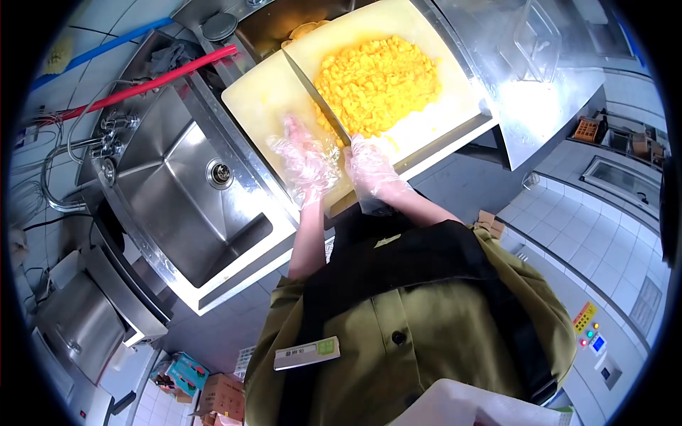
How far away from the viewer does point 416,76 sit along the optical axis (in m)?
0.352

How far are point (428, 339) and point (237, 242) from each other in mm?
758

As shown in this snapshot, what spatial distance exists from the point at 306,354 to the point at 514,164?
0.627m

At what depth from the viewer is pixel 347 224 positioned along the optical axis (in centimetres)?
43.9

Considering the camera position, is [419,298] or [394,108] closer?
[419,298]

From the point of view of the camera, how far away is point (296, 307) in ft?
0.818

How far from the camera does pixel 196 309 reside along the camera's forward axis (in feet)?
1.661

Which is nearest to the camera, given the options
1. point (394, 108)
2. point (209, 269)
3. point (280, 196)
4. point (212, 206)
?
point (394, 108)

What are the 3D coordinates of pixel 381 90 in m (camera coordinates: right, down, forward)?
(0.070, -0.233, 0.362)

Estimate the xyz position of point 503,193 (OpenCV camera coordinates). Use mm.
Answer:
(1281, -163, 1423)

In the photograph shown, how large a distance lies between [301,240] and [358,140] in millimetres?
192

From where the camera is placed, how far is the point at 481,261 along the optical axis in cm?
20.8

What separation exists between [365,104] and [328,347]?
38.7 centimetres

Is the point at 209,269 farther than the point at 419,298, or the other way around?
the point at 209,269

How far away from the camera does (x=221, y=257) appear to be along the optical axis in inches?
27.11

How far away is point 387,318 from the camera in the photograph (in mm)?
194

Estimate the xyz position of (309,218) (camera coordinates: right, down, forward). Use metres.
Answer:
(-0.058, 0.008, 0.363)

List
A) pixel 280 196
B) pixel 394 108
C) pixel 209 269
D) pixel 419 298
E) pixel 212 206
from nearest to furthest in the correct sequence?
pixel 419 298 < pixel 394 108 < pixel 280 196 < pixel 209 269 < pixel 212 206

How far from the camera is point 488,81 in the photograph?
364 millimetres

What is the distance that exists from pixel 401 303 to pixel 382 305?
18mm

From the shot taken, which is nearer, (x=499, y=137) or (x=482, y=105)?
(x=482, y=105)

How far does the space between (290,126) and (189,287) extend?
1.754 ft

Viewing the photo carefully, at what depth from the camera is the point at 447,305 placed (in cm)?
18.1
